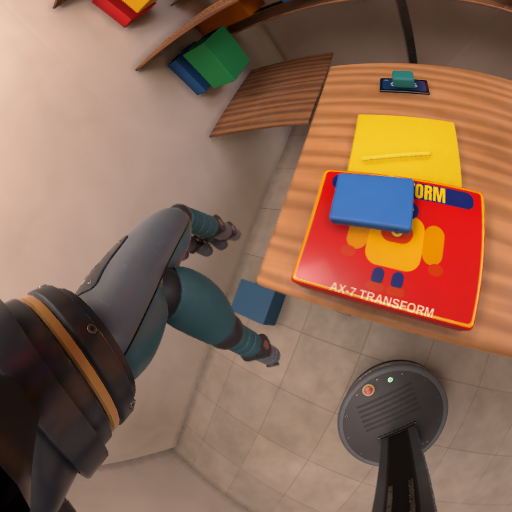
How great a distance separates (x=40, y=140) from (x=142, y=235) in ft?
2.701

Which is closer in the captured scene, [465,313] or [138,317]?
[138,317]

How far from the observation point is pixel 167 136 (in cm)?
84.9

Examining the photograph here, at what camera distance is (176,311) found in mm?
93

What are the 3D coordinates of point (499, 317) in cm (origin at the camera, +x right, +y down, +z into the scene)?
(38.6, 9.7, 20.9)

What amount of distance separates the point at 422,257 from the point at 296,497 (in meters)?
1.419

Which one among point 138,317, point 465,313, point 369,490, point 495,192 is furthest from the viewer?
point 369,490

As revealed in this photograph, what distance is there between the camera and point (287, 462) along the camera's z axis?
34.62 inches

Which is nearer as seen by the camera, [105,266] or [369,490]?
[105,266]

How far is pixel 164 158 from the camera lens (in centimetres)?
87.1

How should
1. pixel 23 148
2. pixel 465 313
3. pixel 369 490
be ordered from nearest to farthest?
pixel 465 313 < pixel 23 148 < pixel 369 490

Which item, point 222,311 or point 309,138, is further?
point 309,138

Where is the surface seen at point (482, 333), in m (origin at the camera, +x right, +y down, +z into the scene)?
(0.353, 0.121, 0.221)

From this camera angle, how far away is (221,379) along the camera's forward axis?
4.092 ft

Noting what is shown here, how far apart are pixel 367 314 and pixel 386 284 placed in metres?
0.075

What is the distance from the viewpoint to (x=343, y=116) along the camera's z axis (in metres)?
0.480

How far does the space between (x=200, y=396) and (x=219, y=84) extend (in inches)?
68.07

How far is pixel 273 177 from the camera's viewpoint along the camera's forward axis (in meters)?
1.527

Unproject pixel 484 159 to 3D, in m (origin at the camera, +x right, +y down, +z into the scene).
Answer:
(0.462, -0.195, 0.272)

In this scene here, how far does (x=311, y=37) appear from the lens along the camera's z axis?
1.037m

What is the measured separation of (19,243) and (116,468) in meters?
1.401

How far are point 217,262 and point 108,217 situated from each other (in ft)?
2.171

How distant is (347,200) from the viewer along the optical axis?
33.3 centimetres
